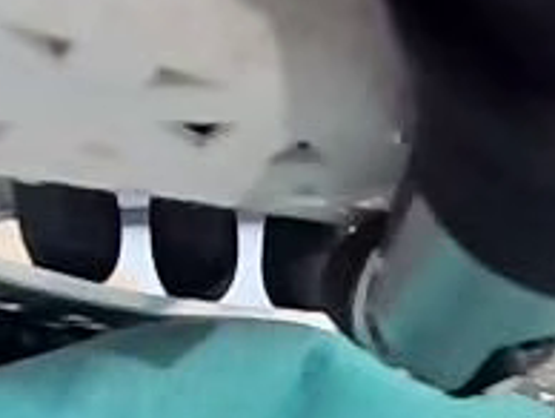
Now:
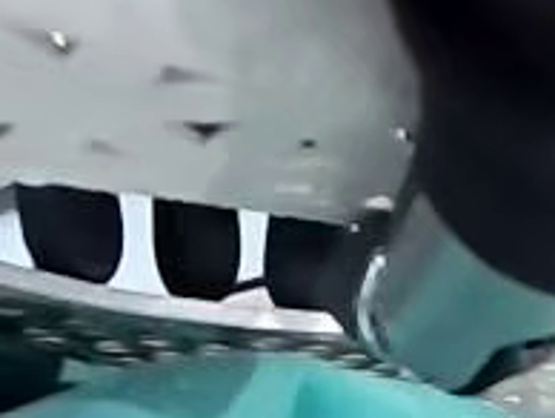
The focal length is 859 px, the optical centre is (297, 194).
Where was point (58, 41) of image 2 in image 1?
moved
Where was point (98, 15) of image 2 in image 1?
moved
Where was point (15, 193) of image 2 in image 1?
on the gripper
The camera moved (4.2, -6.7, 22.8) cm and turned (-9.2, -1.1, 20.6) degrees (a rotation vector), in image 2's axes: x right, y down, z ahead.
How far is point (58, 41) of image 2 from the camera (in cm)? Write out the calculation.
In image 1: it moved, so can't triangulate
Estimated depth ~ 7.4 cm
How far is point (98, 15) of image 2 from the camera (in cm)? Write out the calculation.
In image 1: it moved, so can't triangulate
Estimated depth ~ 7.2 cm
